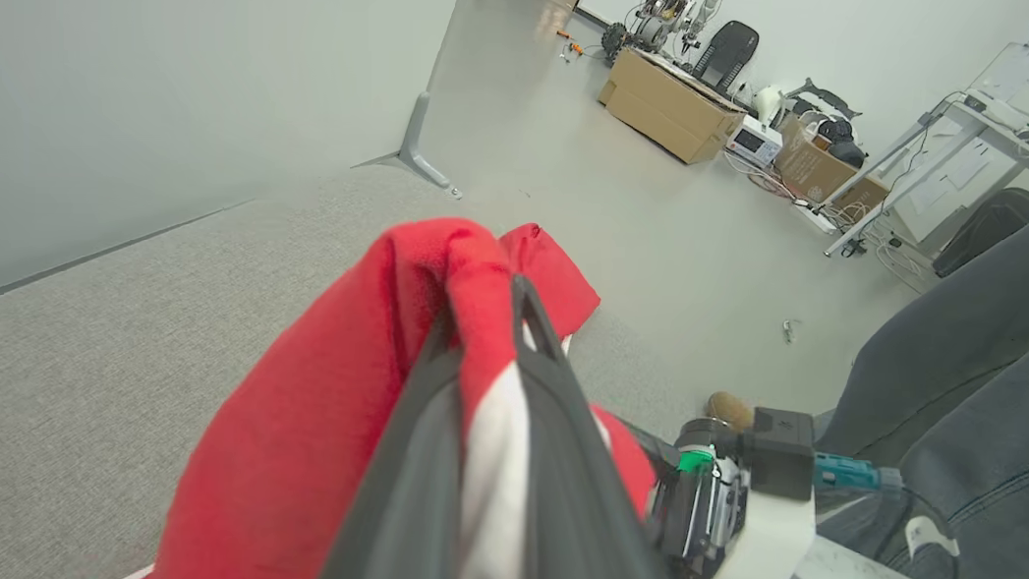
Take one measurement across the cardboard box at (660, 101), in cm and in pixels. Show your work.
Real span: about 74.3 cm
Endpoints: (612, 71), (724, 142)
Span in the image = sqrt((724 - 612)^2 + (142 - 71)^2) = 133 px
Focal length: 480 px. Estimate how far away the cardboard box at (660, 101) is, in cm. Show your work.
Depth = focal length * real span / span in the image = 480 * 74.3 / 133 = 268.2 cm
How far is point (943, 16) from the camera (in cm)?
261.0
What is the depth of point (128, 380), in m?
0.298
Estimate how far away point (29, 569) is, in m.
0.213
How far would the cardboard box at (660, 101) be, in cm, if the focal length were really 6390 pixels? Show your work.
Depth = focal length * real span / span in the image = 6390 * 74.3 / 133 = 3569.8 cm
